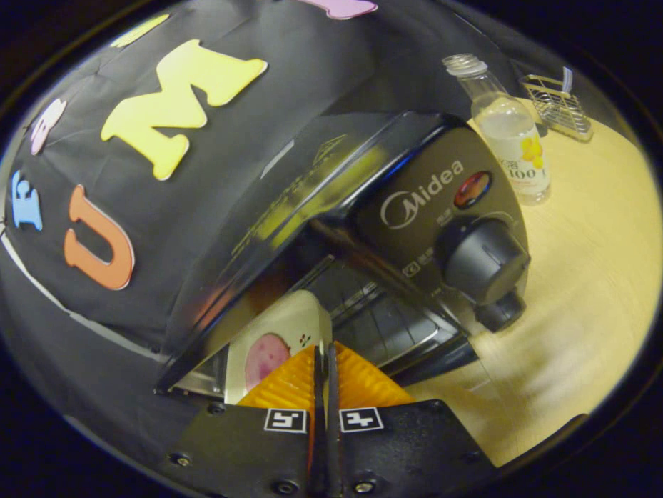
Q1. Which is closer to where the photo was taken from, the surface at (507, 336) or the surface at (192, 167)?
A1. the surface at (507, 336)

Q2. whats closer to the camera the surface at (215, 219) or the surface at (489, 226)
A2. the surface at (489, 226)

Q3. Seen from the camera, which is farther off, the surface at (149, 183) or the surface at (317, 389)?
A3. the surface at (149, 183)

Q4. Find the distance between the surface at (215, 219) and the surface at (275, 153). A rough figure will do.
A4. about 20 centimetres

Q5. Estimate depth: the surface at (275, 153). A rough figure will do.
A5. about 41 centimetres

